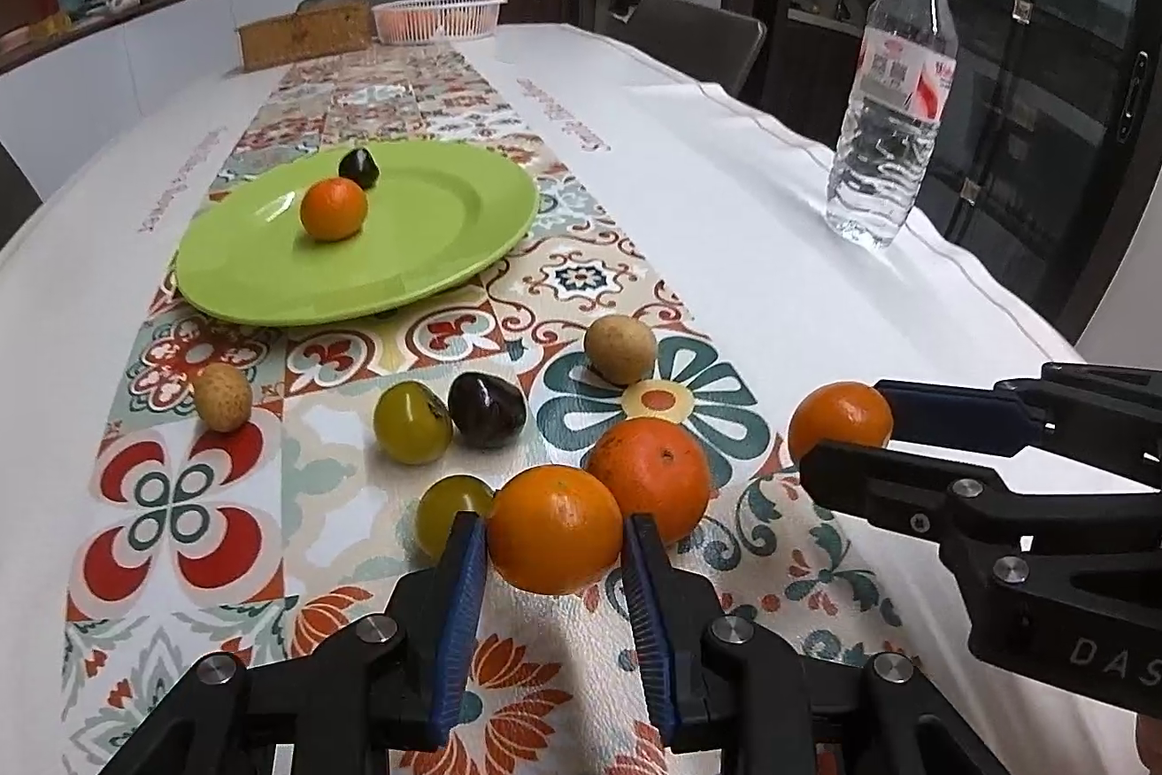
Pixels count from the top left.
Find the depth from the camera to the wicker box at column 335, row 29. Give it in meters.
0.788 meters
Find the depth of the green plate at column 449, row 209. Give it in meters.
0.314 meters
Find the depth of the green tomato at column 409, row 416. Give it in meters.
0.175 meters
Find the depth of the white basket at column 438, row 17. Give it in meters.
0.792 meters
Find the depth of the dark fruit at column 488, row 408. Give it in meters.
0.182 meters
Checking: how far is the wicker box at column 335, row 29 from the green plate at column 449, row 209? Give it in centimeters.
80.4 centimeters
